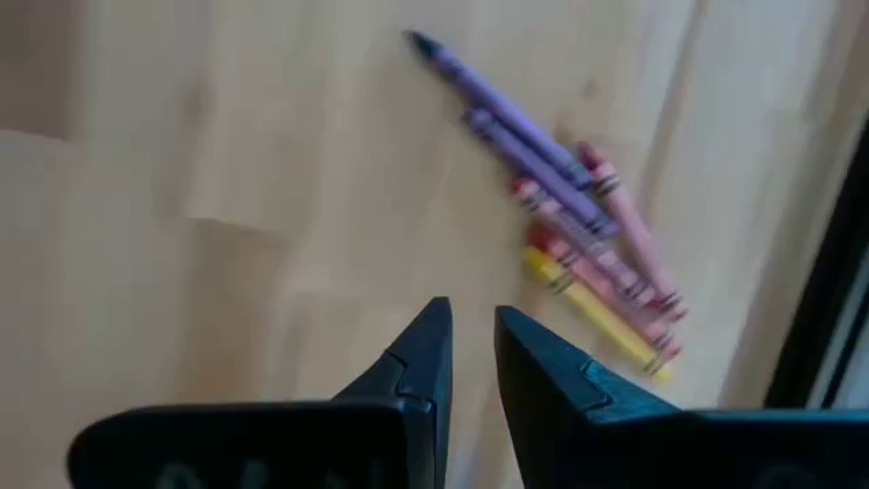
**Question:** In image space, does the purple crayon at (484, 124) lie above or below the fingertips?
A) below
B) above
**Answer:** B

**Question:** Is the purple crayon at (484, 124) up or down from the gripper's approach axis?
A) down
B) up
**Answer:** B

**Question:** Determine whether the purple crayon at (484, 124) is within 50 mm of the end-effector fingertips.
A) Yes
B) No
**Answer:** B

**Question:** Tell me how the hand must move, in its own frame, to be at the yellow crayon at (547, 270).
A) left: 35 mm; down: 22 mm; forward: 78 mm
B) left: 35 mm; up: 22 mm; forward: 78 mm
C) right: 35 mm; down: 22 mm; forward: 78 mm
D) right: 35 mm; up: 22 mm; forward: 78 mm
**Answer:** C

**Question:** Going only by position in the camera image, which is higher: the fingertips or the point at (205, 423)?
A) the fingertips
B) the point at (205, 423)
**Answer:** A

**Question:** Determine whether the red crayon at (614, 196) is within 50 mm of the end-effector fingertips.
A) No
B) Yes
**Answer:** A

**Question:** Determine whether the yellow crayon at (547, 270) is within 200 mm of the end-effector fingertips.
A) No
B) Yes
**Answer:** B

